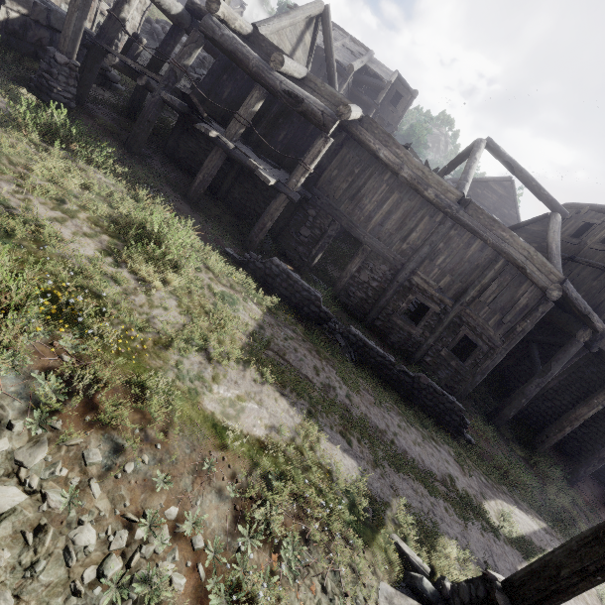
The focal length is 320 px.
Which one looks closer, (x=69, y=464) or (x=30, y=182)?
(x=69, y=464)

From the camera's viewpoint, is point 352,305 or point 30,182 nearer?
point 30,182

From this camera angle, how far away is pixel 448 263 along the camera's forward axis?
11.6m

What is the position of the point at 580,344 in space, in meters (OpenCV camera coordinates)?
(10.31, 1.56, 11.71)

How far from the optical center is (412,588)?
4405 mm

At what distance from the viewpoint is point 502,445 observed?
39.7 feet

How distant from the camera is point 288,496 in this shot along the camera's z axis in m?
4.29

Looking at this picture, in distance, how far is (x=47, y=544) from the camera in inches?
101

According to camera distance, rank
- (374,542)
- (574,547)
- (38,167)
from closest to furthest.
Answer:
(574,547) < (374,542) < (38,167)

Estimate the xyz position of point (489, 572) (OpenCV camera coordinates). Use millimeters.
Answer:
(2395, 3459, 4054)

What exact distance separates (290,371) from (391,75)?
88.4 feet

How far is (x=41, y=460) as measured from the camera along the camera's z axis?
116 inches

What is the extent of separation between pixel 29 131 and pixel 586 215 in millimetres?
22733

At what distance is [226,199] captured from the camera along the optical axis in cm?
1210

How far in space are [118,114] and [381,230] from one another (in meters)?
10.5

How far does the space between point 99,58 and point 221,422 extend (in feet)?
37.2

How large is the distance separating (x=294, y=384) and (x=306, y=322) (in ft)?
7.91

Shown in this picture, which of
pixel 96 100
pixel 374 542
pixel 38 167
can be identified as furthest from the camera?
pixel 96 100

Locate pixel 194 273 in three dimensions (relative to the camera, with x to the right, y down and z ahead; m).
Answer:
(-2.34, -0.64, 6.93)

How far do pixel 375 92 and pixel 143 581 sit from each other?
125 ft

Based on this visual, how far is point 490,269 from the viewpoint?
11397 millimetres

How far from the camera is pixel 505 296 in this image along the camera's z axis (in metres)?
11.7

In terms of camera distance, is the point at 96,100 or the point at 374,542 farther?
the point at 96,100
